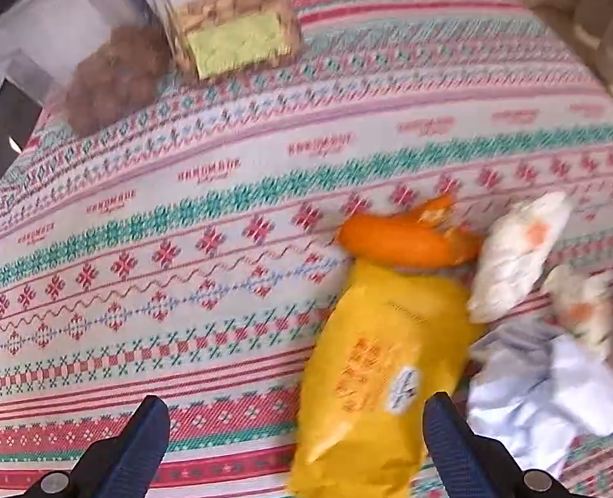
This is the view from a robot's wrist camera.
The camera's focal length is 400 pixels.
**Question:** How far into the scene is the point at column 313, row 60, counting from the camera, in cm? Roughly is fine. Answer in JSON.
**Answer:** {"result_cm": 27}

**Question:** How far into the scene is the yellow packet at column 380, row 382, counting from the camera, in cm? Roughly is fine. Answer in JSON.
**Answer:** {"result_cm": 17}

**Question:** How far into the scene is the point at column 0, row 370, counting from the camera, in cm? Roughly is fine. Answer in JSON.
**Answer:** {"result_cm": 20}

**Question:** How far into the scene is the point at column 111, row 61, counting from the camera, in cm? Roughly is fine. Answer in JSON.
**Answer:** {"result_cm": 23}

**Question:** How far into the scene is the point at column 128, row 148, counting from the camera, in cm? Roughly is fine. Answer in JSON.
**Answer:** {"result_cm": 25}

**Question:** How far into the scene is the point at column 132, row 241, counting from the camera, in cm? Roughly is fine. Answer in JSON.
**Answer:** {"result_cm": 22}

